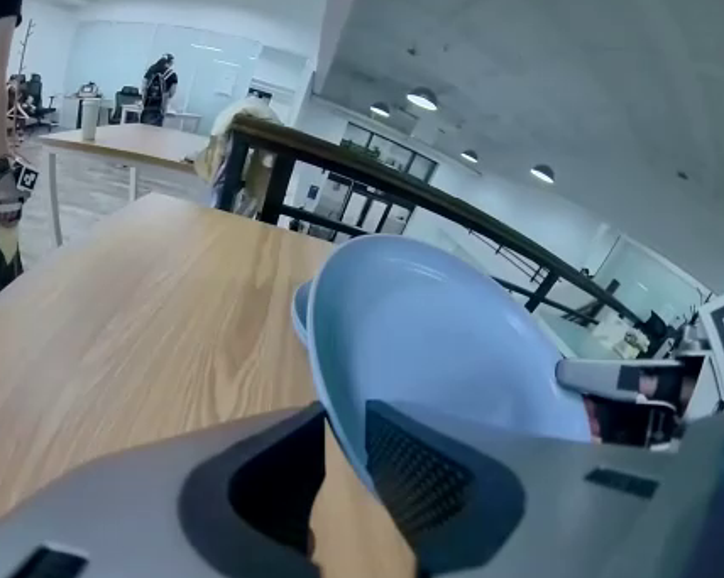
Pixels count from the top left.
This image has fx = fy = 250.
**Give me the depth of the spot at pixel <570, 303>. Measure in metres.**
4.050m

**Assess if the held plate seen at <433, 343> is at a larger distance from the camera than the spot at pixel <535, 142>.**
no

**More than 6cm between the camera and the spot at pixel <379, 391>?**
yes

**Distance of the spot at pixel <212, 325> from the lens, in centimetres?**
31.4cm

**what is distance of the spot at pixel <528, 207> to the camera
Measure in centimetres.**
541.5cm

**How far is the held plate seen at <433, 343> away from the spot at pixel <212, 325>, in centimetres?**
28.5cm

